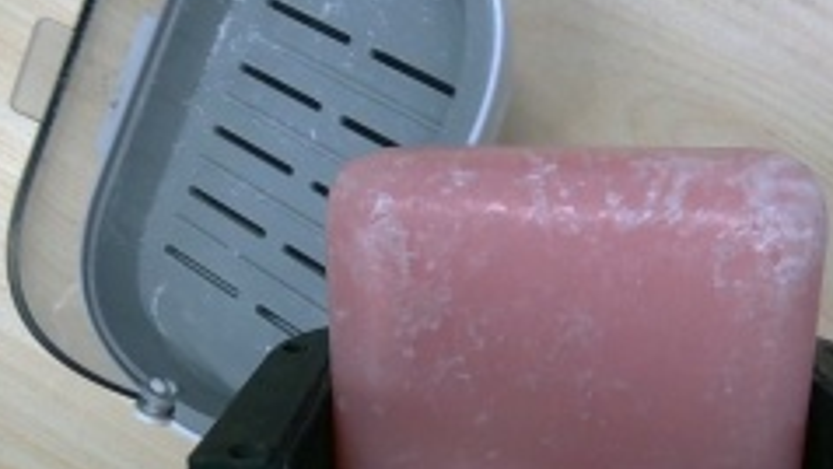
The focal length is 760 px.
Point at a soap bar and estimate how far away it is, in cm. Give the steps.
Position in the image: (572, 288)
Endpoints: (337, 451), (799, 451)
Size in the image = 799 − 337 = 462 px
True size ≈ 4.5 cm
Distance from the camera = focal length × true size ÷ size in the image = 760 × 4.5 ÷ 462 = 7.4 cm
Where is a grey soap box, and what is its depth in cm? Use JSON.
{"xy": [285, 47], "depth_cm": 17.9}
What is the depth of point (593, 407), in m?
0.070
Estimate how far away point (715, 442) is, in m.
0.070
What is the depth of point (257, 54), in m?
0.181
